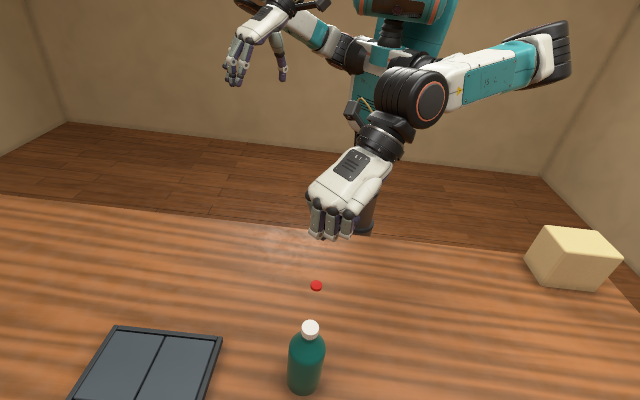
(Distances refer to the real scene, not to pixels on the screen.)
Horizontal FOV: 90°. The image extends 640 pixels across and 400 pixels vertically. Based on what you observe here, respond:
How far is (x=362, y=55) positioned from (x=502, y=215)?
2.391 metres

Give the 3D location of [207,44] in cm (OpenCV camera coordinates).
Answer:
(-101.8, -140.8, 292.5)

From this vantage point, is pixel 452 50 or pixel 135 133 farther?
pixel 135 133

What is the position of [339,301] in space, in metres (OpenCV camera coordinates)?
(0.055, 0.287, 0.914)

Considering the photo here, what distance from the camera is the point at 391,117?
15.89 inches

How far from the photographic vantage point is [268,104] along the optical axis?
320.9 cm

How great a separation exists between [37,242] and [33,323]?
31.6 cm

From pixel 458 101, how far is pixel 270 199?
230.4cm

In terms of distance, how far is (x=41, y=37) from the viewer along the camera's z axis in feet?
9.740

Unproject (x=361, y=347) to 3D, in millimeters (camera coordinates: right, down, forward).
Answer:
(104, 368, 807)

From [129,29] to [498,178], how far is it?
3.823 meters

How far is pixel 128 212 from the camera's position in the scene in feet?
3.714

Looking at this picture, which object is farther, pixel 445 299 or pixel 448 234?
pixel 448 234

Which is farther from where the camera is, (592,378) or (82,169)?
(82,169)

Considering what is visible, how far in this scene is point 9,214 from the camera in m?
1.064

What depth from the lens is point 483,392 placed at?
0.746 m

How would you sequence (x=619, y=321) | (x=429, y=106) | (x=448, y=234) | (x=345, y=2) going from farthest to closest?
(x=345, y=2), (x=448, y=234), (x=619, y=321), (x=429, y=106)

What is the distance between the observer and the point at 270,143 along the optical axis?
345.0cm

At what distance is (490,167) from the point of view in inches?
136.57

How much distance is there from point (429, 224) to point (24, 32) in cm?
386.5

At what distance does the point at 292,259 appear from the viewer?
1.028 meters

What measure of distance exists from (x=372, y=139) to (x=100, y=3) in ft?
11.440

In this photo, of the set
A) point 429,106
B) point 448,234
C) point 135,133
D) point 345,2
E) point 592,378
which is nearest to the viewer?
point 429,106
